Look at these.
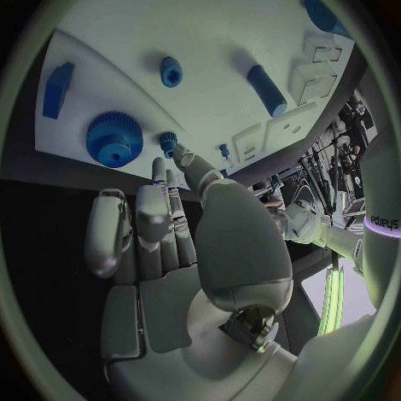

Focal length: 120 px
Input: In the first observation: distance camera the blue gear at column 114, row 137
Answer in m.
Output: The blue gear at column 114, row 137 sits about 0.080 meters away.
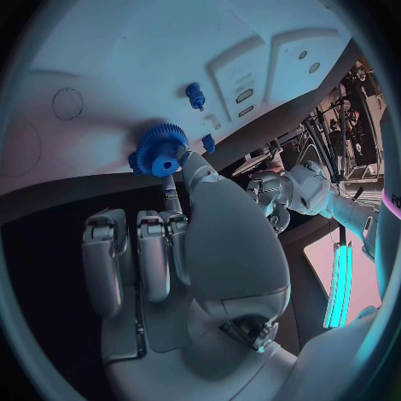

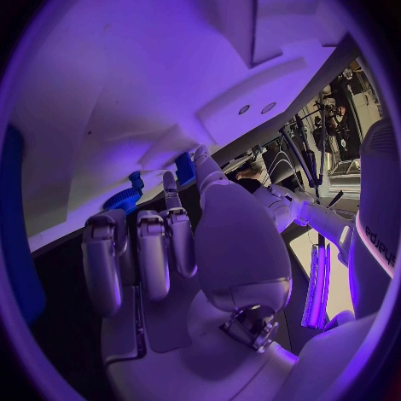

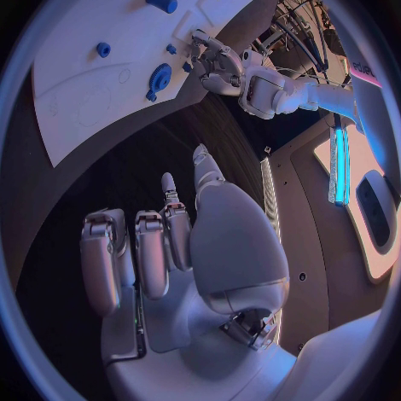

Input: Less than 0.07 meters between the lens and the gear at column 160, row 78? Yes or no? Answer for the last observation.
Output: No
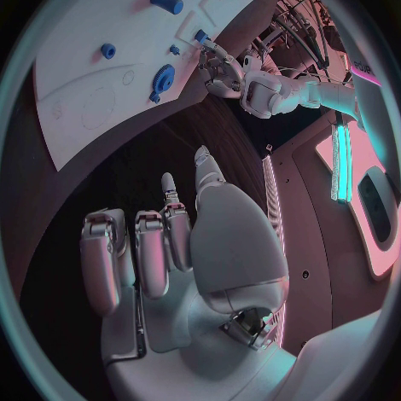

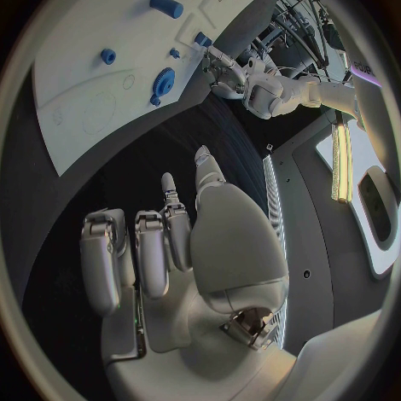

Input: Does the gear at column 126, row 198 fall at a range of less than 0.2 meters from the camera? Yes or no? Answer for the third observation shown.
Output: Yes
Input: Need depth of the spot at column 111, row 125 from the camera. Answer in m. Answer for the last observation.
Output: It's roughly 0.159 meters from the lens.
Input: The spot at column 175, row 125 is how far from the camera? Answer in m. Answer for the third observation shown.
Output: Its depth is about 0.083 meters.
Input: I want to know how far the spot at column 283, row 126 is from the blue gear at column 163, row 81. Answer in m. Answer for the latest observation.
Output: The distance is about 2.793 meters.
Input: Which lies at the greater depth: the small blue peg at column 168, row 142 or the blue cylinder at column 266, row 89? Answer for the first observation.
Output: The farther one is the small blue peg.
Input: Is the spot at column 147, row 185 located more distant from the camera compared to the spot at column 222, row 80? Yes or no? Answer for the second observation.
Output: Yes
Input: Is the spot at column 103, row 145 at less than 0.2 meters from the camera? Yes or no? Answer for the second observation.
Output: Yes
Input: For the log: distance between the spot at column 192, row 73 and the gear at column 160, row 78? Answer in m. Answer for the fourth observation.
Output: My estimate is 0.204 meters.
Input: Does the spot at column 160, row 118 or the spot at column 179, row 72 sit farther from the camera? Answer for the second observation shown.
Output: I'd go with the spot at column 160, row 118.
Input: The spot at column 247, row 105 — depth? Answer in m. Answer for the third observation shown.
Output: Looks like 0.089 meters.
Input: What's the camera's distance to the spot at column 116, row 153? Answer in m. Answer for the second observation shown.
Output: The spot at column 116, row 153 sits about 0.109 meters away.
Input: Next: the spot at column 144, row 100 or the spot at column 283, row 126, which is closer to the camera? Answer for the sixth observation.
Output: That would be the spot at column 144, row 100.
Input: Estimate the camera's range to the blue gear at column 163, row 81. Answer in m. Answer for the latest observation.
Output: The depth is 0.187 meters.
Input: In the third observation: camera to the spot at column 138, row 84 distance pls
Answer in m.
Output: 0.037 meters, roughly.
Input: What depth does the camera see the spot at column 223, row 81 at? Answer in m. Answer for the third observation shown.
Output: Its depth is about 0.062 meters.
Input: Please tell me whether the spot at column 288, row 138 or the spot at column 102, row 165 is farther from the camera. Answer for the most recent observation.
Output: That would be the spot at column 288, row 138.
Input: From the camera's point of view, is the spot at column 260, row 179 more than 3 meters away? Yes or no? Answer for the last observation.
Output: No
